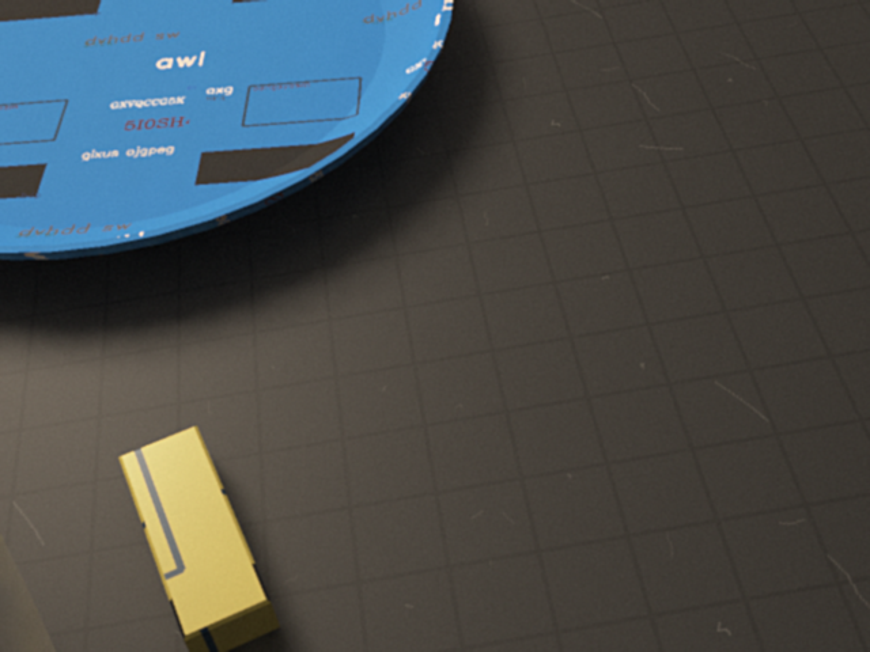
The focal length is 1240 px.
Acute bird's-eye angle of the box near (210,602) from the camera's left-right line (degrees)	65
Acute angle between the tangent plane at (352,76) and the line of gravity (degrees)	90
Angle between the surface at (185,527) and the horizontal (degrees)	0
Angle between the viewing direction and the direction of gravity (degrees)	43
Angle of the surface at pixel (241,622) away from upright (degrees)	1
